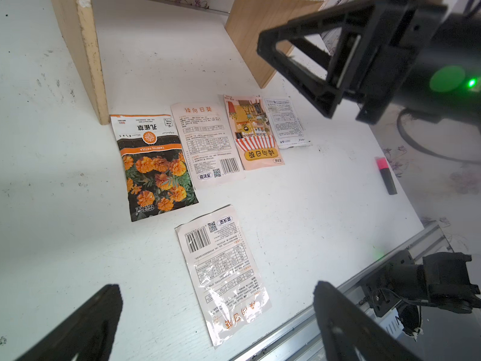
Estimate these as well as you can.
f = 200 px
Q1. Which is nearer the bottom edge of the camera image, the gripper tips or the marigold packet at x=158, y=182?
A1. the gripper tips

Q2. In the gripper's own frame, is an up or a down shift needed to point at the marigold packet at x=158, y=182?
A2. down

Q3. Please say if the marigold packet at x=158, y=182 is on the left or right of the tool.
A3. left

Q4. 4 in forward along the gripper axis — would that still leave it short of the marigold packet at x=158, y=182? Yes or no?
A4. yes

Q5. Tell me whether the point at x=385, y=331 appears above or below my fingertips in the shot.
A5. below

